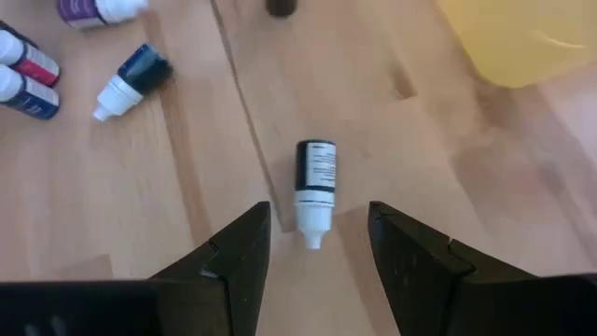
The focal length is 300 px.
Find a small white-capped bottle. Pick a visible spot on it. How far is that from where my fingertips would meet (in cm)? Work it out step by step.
Where the fingertips would meet: at (325, 217), depth ≈ 10.9 cm
Small white-capped bottle: at (315, 150), depth ≈ 13.4 cm
Ahead = object depth - fingertip depth = 13.4 - 10.9 = 2.5 cm
Right of the fingertips ≈ -0.2 cm
Down from the fingertips ≈ -2.5 cm
Total distance = √(ahead² + right² + down²) = √(2.5² + (-0.2)² + (-2.5)²) = 3.5 cm
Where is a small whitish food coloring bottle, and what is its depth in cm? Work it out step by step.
Pixel: (25, 96)
Edges: (17, 109), (33, 79)
Size in the image = √((33 - 17)² + (109 - 79)²) = 34 px
Actual size ≈ 1.8 cm
Depth = focal length × actual size / size in the image = 300 × 1.8 / 34 = 15.9 cm
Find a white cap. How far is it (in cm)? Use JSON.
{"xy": [118, 97], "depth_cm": 15.6}
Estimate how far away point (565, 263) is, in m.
0.130
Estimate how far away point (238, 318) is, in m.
0.066
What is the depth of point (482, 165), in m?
0.143
